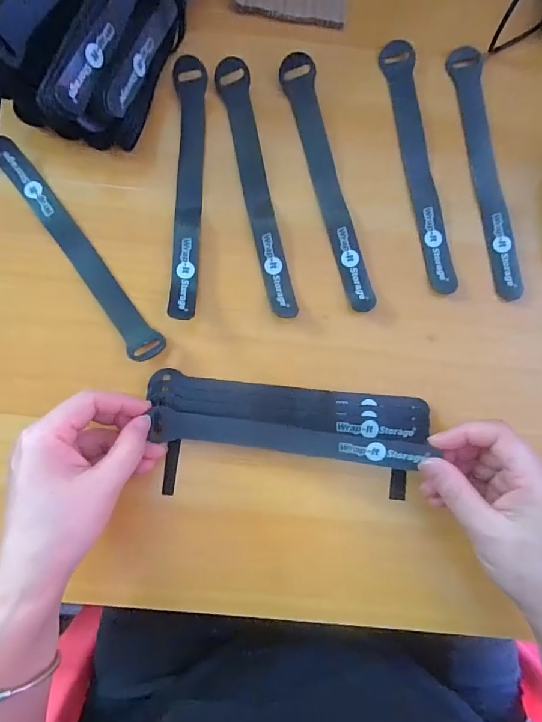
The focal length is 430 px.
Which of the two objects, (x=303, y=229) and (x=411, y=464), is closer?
(x=411, y=464)

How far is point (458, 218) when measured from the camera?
1.120ft

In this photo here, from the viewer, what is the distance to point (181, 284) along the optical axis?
0.314m

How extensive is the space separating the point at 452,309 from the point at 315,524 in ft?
0.630

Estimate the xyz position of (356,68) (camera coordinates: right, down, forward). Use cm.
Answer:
(6.9, -23.8, 35.2)

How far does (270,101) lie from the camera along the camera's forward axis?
0.341 m

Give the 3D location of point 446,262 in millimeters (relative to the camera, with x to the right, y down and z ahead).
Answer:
(135, -76, 332)

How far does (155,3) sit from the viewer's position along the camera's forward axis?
0.310 meters

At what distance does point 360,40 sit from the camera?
0.359m

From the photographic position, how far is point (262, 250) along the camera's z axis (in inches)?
12.81

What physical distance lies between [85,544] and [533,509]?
0.840 ft

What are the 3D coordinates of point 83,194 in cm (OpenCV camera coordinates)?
(-14.5, -12.8, 33.3)

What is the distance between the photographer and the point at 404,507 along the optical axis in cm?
30.8

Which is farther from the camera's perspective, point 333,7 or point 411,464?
point 333,7

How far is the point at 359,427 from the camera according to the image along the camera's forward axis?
31.1cm

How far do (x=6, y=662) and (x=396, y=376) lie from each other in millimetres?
284

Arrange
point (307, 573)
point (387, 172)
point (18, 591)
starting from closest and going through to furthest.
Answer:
point (18, 591) → point (307, 573) → point (387, 172)

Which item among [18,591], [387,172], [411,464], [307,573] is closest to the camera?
[18,591]

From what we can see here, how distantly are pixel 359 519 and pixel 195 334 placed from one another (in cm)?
18.0

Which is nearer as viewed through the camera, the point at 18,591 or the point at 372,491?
the point at 18,591

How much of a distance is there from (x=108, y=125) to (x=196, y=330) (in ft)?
0.509

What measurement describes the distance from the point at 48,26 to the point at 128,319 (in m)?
0.197

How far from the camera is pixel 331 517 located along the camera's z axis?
318 mm
